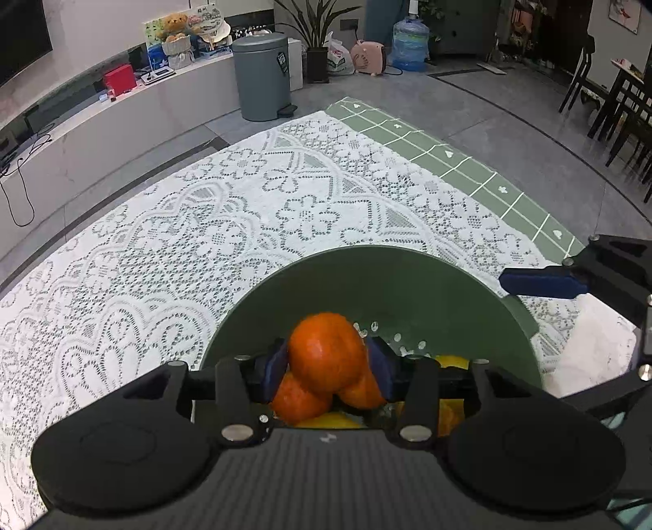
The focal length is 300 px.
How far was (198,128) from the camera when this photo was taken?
1265 mm

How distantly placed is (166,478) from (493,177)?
0.458m

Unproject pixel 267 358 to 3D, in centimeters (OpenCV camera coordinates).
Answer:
(-2.5, 3.6, 12.1)

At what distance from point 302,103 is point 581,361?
61.17 inches

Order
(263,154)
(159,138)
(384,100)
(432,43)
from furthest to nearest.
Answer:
1. (432,43)
2. (384,100)
3. (159,138)
4. (263,154)

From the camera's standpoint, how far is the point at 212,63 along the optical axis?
3.528 ft

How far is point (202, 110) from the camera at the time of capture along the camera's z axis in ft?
3.986

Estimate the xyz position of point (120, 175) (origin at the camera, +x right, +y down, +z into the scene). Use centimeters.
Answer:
(-92.5, -42.9, 107.3)

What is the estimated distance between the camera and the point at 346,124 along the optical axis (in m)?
0.445

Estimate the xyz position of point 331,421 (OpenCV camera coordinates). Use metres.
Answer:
(0.002, 0.084, 0.157)

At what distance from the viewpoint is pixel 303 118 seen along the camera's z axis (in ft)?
1.491

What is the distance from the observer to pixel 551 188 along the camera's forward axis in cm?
106.0

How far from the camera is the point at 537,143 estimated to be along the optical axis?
1305 mm

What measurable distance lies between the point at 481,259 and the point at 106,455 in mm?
327

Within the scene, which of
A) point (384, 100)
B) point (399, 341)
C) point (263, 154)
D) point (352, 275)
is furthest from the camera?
point (384, 100)

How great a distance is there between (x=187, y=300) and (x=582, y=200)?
1600 millimetres

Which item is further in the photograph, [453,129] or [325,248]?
[453,129]

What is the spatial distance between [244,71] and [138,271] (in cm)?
120.0

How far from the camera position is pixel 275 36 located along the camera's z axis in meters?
1.006

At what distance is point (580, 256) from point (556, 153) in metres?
1.762

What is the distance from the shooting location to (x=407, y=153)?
0.401 metres

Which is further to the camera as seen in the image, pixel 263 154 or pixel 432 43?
pixel 432 43

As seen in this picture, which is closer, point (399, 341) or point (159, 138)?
point (399, 341)
